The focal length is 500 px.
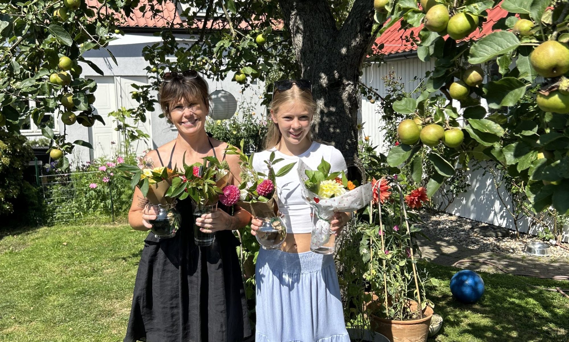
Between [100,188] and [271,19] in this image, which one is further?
[100,188]

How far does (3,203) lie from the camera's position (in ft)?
23.2

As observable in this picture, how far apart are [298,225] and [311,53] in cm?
147

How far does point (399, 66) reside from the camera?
29.3ft

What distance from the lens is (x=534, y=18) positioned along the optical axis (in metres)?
1.08

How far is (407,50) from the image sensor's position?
8.11 metres

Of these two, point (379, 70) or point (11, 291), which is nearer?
point (11, 291)

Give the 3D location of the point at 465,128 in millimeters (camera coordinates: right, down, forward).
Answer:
(457, -107, 1263)

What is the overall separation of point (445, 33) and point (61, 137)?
1765 millimetres

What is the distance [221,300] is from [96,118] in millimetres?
966

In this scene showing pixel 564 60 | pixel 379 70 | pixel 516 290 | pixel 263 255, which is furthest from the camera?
pixel 379 70

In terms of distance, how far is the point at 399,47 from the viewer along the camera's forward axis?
864cm

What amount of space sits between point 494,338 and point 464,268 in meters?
1.87

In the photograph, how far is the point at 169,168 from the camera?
2133mm

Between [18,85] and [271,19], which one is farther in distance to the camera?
[271,19]

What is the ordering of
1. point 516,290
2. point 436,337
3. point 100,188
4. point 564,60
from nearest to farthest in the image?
point 564,60, point 436,337, point 516,290, point 100,188

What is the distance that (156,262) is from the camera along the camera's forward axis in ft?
7.39

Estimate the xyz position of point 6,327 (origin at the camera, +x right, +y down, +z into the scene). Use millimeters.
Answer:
(-2303, 1291, 4145)

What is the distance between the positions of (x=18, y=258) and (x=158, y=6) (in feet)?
20.9

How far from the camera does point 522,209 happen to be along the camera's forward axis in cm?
625

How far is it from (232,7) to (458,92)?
150cm

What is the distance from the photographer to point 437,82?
4.32 ft

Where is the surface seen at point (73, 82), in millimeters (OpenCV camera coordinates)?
(-866, -363, 2053)
